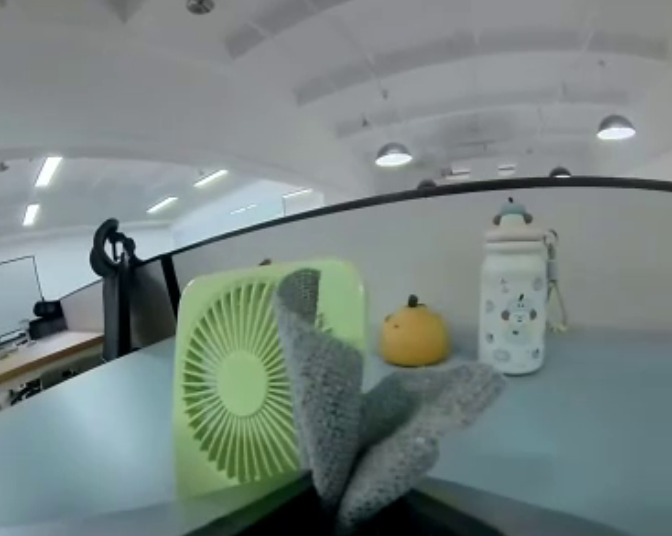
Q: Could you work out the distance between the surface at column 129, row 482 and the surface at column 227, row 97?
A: Estimated: 385.0 cm.
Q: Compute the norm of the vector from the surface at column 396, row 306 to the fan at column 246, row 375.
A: It's about 40.2 cm.
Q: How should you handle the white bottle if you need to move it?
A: Grip its body firmly and keep it upright
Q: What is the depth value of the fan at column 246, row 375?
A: Around 13.3 cm.
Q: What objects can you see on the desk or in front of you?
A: Green fan, grey cloth, yellow-orange round object, white bottle
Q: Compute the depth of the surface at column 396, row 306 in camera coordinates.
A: Roughly 50.1 cm from the viewpoint.
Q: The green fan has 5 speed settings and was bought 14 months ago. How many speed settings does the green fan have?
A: The green fan has 5 speed settings.
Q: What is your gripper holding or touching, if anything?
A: A grey cloth
